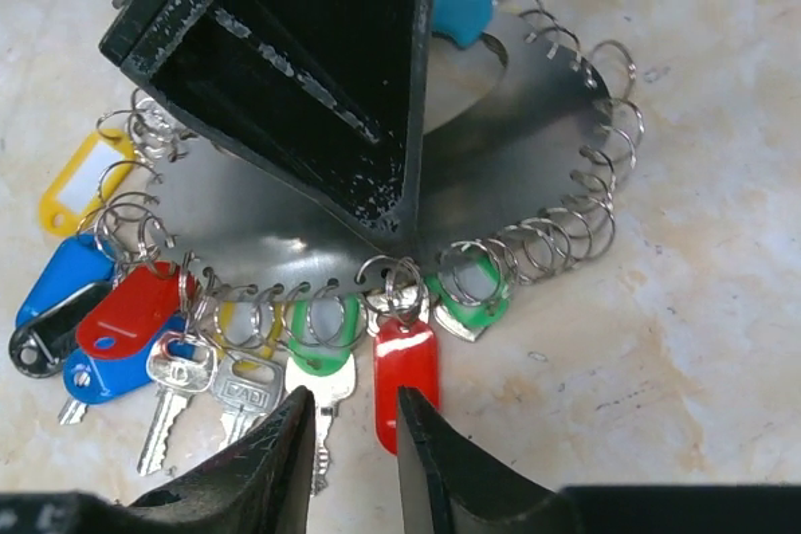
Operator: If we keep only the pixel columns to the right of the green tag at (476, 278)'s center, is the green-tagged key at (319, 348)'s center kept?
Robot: no
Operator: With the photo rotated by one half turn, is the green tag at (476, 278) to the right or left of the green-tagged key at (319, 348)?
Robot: left
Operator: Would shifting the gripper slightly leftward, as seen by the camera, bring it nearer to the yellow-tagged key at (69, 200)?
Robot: yes
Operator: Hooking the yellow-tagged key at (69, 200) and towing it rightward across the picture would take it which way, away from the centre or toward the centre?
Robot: toward the centre
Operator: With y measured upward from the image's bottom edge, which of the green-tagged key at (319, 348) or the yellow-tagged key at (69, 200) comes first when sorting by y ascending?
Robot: the green-tagged key
